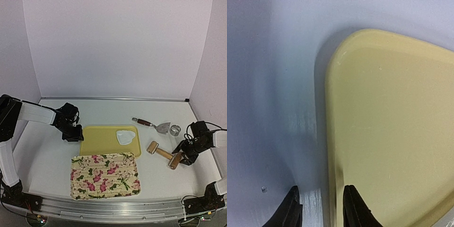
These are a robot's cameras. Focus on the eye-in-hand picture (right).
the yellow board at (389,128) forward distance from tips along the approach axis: 1.4 inches
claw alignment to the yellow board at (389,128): 1.9 inches to the right, then 1.0 inches up
